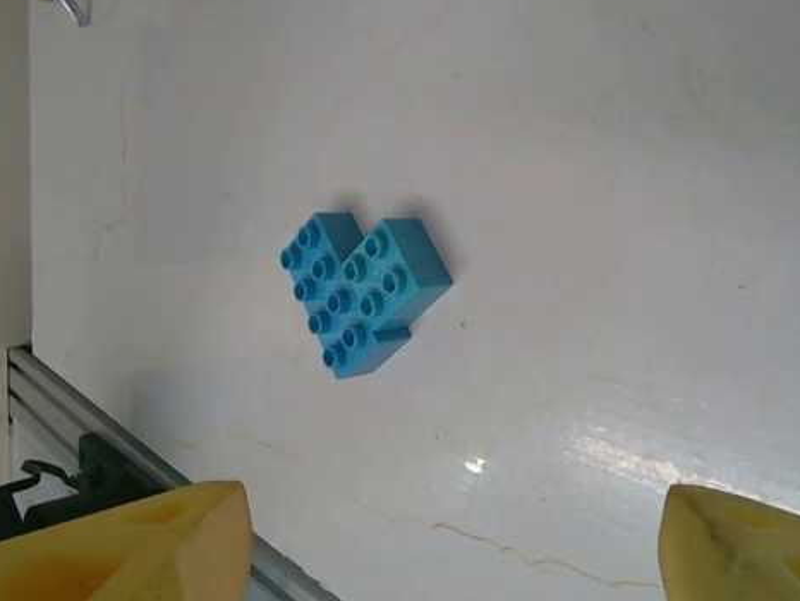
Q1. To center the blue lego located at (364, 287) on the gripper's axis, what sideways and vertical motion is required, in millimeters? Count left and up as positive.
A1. (35, -49)

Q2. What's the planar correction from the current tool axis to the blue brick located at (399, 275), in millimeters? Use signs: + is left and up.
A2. (20, -38)

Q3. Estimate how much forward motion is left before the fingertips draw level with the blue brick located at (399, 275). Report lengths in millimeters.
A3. 149

